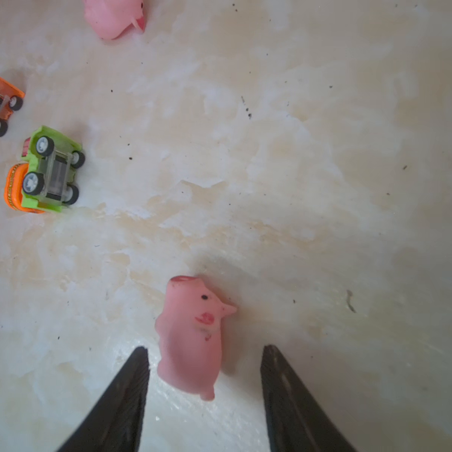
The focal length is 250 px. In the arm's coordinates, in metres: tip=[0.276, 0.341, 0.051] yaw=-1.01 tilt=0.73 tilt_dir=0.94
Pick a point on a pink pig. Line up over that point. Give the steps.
Pink pig: pixel (191, 336)
Spot straight below the gripper: (211, 348)
Gap right in the picture ≈ -0.008 m
Gap up in the picture ≈ 0.005 m
Picture right, in the arm's axes = (cos(yaw), sin(yaw)) = (cos(-1.01), sin(-1.01)) = (0.532, -0.847)
Picture up, in the arm's axes = (-sin(yaw), cos(yaw)) = (0.847, 0.532)
Move = gap right * picture right + gap up * picture up = -0.008 * (0.532, -0.847) + 0.005 * (0.847, 0.532) = (0.000, 0.009) m
New position = tip + move = (0.276, 0.341) + (0.000, 0.009) = (0.276, 0.350) m
Length of the move = sqrt(0.000^2 + 0.009^2) = 0.009 m
Lined up already (within 0.02 m)? 0.009 < 0.02, so yes
